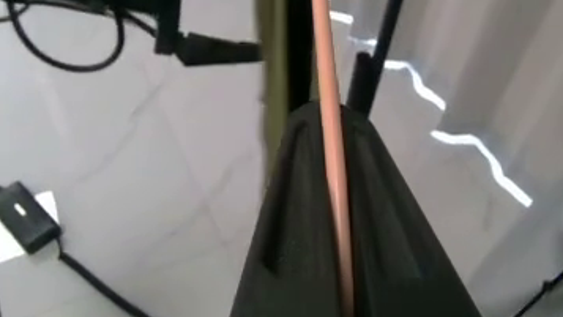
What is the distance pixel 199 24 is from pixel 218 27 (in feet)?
0.251

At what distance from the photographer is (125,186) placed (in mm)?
1515

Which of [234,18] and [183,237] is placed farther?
[234,18]

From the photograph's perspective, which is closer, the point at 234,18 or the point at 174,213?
the point at 174,213

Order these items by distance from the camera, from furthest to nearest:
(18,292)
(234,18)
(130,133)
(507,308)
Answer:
(234,18) → (130,133) → (18,292) → (507,308)

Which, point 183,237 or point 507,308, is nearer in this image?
point 507,308

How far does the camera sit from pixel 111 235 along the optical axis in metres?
1.411

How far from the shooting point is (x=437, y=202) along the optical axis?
154.5 cm

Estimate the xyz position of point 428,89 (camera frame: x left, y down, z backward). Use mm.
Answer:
(-534, -253, -1835)

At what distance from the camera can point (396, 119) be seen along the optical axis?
1.752m

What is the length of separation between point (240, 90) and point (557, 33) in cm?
99.3

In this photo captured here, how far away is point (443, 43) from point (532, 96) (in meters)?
0.370

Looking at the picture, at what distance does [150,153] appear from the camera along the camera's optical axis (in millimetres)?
1596

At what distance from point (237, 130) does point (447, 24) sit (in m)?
0.766

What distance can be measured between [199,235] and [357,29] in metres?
1.038

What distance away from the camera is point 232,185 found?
1537 mm

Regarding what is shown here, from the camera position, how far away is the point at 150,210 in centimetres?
146.9

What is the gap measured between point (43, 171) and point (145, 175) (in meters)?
0.304

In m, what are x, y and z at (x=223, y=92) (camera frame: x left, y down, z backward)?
(0.201, -0.233, -1.776)

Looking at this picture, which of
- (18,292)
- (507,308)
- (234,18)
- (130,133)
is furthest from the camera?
(234,18)

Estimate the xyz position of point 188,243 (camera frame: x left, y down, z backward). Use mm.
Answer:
(253, 231, -1410)

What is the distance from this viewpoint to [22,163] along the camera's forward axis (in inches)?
60.64

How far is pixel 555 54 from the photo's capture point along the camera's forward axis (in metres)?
1.307
